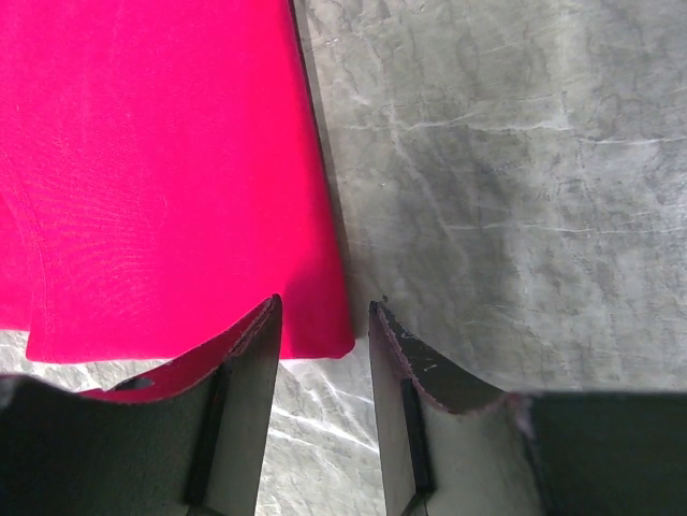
Query: How far should you strafe to line up with the red cloth @ (163,185)?
Result: 7.1 cm to the left, more or less.
Query: Distance the end effector must still advance to draw even with the red cloth @ (163,185)?
Result: Still 5.6 cm.
